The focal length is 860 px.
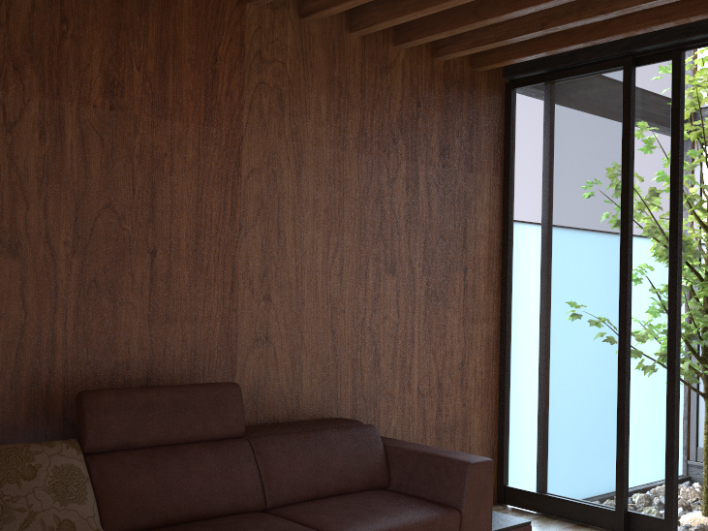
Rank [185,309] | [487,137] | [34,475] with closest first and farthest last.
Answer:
1. [34,475]
2. [185,309]
3. [487,137]

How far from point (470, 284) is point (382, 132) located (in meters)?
0.95

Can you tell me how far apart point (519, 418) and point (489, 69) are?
183 cm

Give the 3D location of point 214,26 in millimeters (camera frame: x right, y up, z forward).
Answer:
(-557, 955, 3465)

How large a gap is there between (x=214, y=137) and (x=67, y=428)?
1.25 meters

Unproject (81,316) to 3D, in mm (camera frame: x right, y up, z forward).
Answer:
(-972, -182, 3090)

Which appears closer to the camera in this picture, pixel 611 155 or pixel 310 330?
pixel 310 330

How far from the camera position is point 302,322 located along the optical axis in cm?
374

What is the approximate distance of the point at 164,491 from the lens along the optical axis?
2893 millimetres

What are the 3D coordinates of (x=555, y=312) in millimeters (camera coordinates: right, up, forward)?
(1029, -240, 4358)

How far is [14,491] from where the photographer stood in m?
2.57

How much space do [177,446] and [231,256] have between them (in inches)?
32.6

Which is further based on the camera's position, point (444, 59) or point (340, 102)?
point (444, 59)

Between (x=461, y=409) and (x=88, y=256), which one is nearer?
(x=88, y=256)

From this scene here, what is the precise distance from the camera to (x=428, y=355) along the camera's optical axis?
13.9 ft

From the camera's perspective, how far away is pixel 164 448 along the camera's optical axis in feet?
9.85

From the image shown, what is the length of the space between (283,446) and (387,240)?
1.21 metres

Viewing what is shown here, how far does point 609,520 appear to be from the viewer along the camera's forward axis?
406cm

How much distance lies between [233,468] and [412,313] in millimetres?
1382

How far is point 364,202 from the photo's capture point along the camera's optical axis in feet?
13.1

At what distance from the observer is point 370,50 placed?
158 inches

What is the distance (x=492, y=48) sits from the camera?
14.4 ft

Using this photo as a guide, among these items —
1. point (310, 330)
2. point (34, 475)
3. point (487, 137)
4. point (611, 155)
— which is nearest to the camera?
point (34, 475)
